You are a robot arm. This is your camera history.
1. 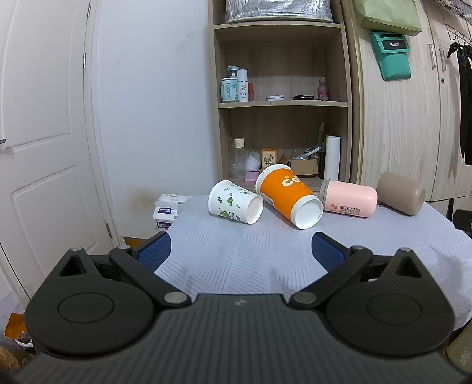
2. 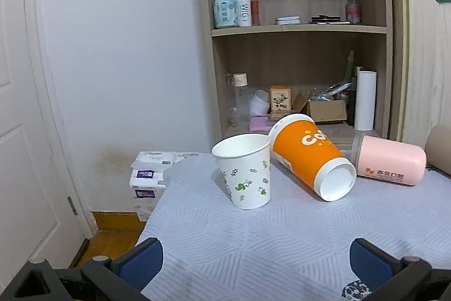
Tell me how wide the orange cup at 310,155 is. 0.07 m
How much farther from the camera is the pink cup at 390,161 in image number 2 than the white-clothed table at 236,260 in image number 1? 0.10 m
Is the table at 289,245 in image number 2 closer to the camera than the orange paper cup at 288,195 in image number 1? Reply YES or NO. YES
